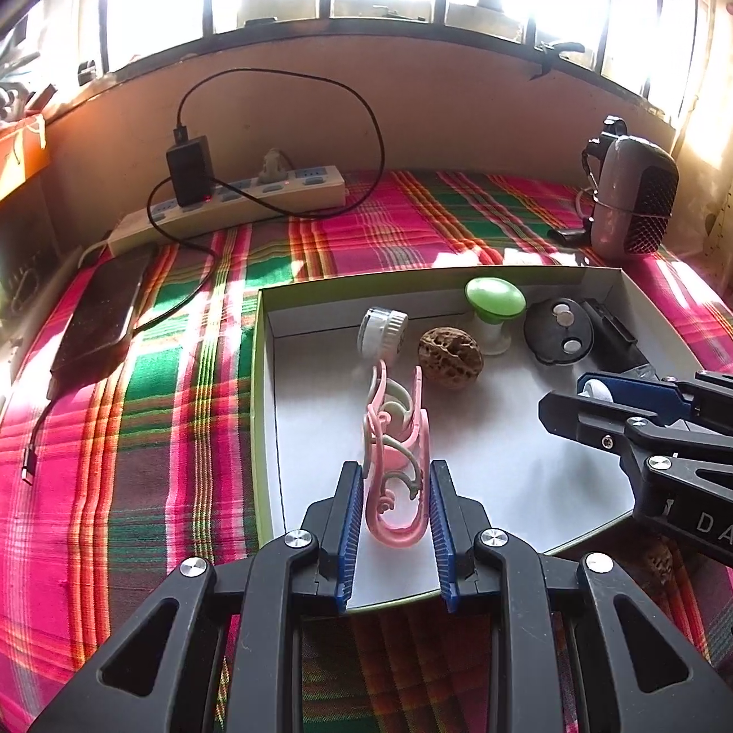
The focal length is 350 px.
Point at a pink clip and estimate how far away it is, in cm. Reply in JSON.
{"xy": [397, 405], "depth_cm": 13.8}
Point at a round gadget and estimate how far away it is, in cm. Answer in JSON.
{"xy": [557, 324], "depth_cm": 18.0}
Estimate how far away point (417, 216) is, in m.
0.300
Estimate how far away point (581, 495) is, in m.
0.137
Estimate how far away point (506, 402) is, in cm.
16.7
